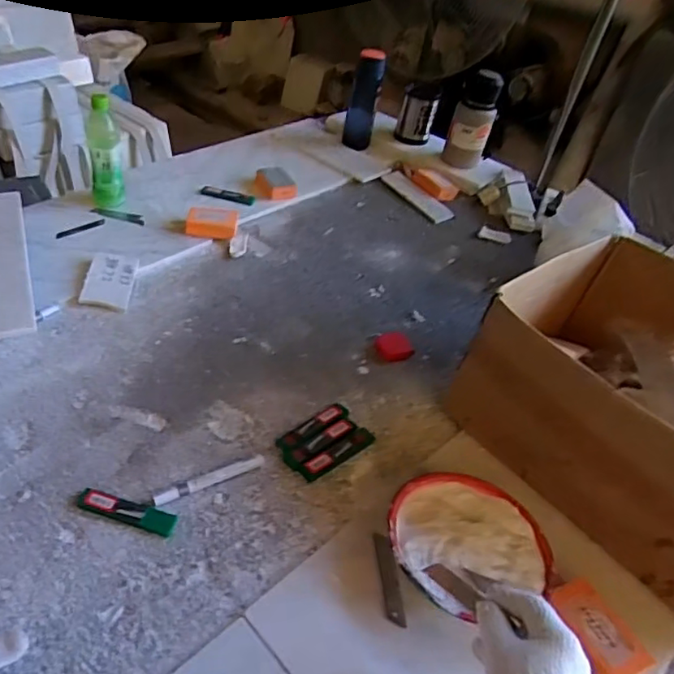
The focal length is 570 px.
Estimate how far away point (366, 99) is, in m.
1.360
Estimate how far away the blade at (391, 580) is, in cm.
62.4
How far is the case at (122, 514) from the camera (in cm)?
65.9
